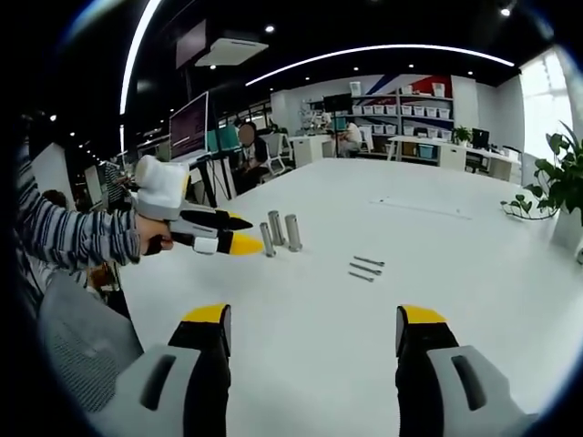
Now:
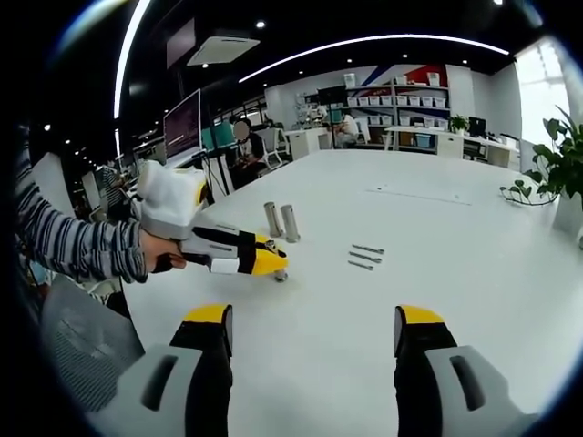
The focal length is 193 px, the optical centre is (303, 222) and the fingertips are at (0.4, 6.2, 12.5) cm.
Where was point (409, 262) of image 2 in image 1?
[409, 275]
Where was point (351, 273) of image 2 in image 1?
[352, 284]
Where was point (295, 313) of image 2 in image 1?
[296, 320]
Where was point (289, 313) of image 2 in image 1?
[289, 319]
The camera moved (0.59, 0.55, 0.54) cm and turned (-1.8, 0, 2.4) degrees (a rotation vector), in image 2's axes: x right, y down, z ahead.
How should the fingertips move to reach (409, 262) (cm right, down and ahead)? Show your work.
In image 1: (409, 275)
Lens distortion: too large to triangulate
Depth ≈ 24.5 cm
Right of the camera ≈ 15.4 cm
Down from the camera ≈ 5.8 cm
From the fingertips = (right, down, depth) - fingertips = (15.4, 5.8, 24.5) - (0.4, 6.2, 12.5) = (15.0, -0.4, 12.0) cm
Between the fingers? no
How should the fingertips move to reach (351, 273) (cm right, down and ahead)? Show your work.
In image 1: (352, 284)
Lens distortion: small
Without the rotation = (352, 284) rotated by (1.8, 0, -2.4) degrees = (354, 275)
Parallax in x = 354 - 351 = 3 px, too small to triangulate
Depth ≈ 25.2 cm
Right of the camera ≈ 6.6 cm
Down from the camera ≈ 7.0 cm
From the fingertips = (right, down, depth) - fingertips = (6.6, 7.0, 25.2) - (0.4, 6.2, 12.5) = (6.2, 0.8, 12.7) cm
Between the fingers? no
